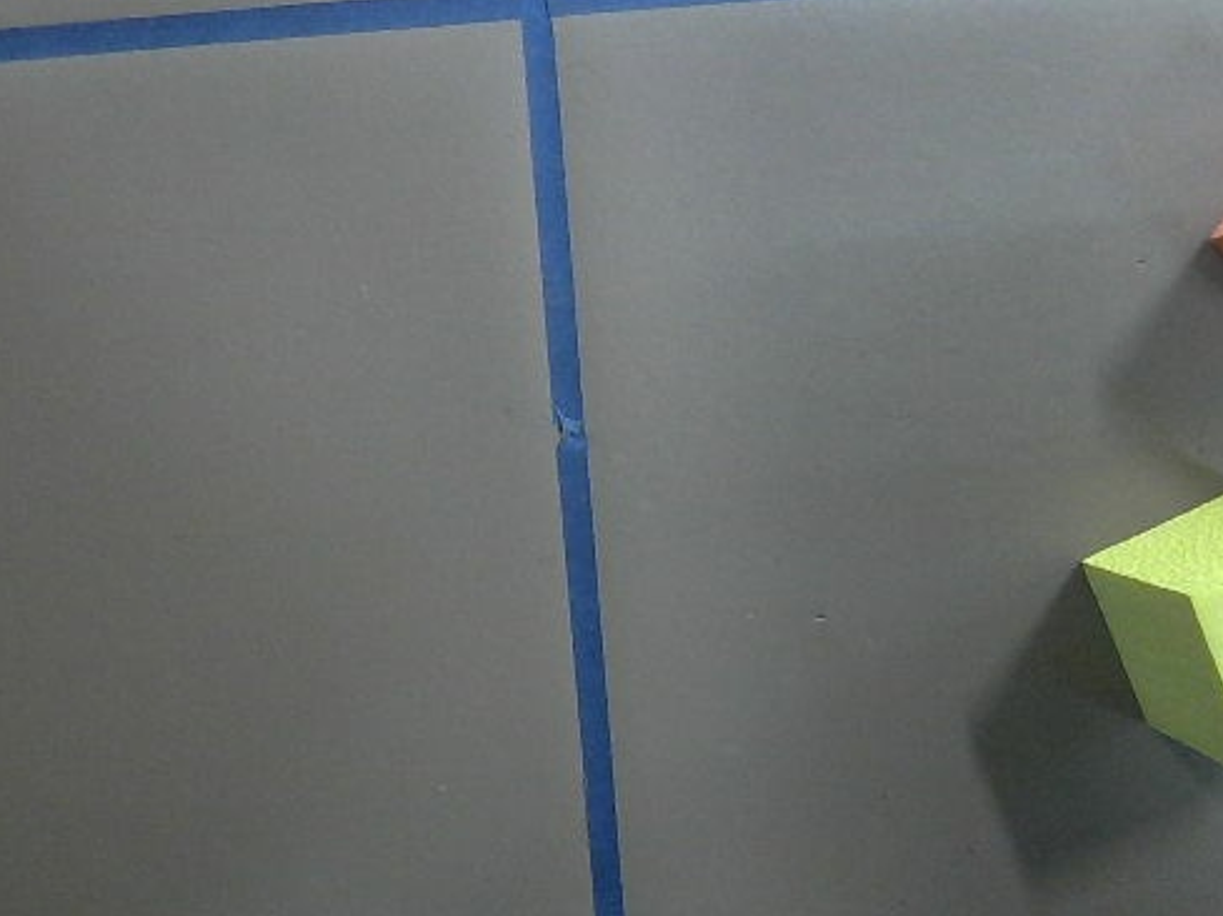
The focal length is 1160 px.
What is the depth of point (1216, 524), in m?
0.364
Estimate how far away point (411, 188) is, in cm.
36.6
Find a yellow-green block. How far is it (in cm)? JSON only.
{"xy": [1201, 596], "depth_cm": 32.4}
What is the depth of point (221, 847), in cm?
38.2
